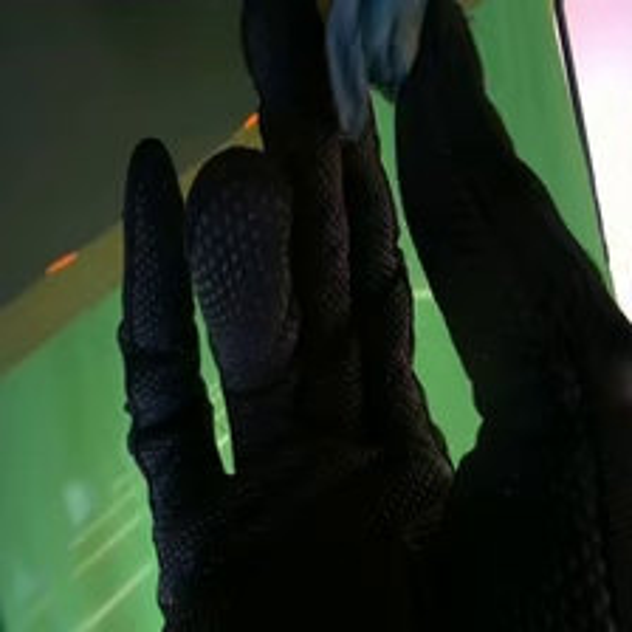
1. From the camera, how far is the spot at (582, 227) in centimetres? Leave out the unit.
80.4
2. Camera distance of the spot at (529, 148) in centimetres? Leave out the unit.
77.2
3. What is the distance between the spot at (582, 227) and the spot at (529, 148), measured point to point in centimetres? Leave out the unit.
19.2
